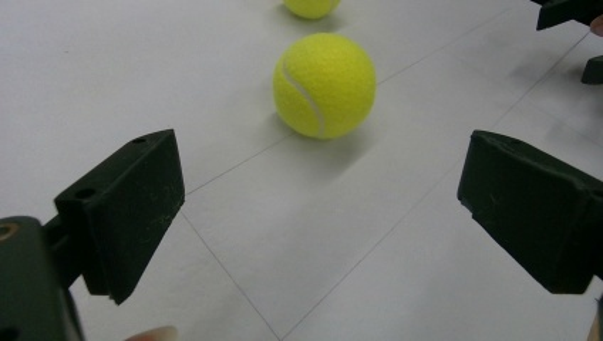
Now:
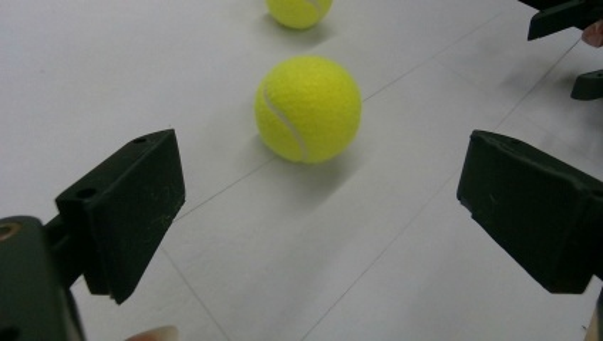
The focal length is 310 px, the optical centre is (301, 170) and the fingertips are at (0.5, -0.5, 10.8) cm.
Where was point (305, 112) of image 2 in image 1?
[323, 84]
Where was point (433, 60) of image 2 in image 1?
[442, 51]
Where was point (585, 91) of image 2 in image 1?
[595, 74]
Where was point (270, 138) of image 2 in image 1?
[288, 112]
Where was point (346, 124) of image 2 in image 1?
[362, 97]
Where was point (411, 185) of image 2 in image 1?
[423, 164]
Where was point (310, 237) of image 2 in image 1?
[325, 209]
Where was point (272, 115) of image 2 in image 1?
[291, 88]
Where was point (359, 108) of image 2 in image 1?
[374, 85]
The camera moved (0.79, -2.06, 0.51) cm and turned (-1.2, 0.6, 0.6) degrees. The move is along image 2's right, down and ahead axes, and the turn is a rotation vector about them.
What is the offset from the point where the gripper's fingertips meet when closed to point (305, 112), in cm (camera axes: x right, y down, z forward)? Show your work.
Match in image 1: (323, 84)
Lens distortion: small
Corrected for the turn = (323, 84) rotated by (1.2, -0.6, -0.6) degrees = (319, 77)
Shift in y = 77 − 112 = -35 px
Pixels from centre = 77 − 170 = -93 px
Depth = (focal length × move down − pixels from centre × move ahead) ÷ shift = (310 × (-2.06) − (-93) × 0.51) ÷ (-35) = (-638.6 − (-47.43)) ÷ (-35) = -591.17 ÷ (-35) = 16.9 cm
Right of the camera = (x − centre x) × depth ÷ focal length = (305 − 301) × 16.9 ÷ 310 = 0.2 cm
Down from the camera = (y − centre y) × depth ÷ focal length = (112 − 170) × 16.9 ÷ 310 = -3.2 cm
Offset = (right, down, depth) − fingertips = (0.2, -3.2, 16.9) − (0.5, -0.5, 10.8) = (-0.3, -2.7, 6.1) cm
Between the fingers? no
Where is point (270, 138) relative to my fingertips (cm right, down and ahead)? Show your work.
Match in image 1: (288, 112)
Lens distortion: small
Corrected for the turn = (288, 112) rotated by (1.2, -0.6, -0.6) degrees = (284, 105)
Shift in y = 105 − 138 = -33 px
Pixels from centre = 105 − 170 = -65 px
Depth = (focal length × move down − pixels from centre × move ahead) ÷ shift = (310 × (-2.06) − (-65) × 0.51) ÷ (-33) = (-638.6 − (-33.15)) ÷ (-33) = -605.45 ÷ (-33) = 18.3 cm
Right of the camera = (x − centre x) × depth ÷ focal length = (270 − 301) × 18.3 ÷ 310 = -1.8 cm
Down from the camera = (y − centre y) × depth ÷ focal length = (138 − 170) × 18.3 ÷ 310 = -1.9 cm
Offset = (right, down, depth) − fingertips = (-1.8, -1.9, 18.3) − (0.5, -0.5, 10.8) = (-2.3, -1.4, 7.5) cm
Between the fingers? no
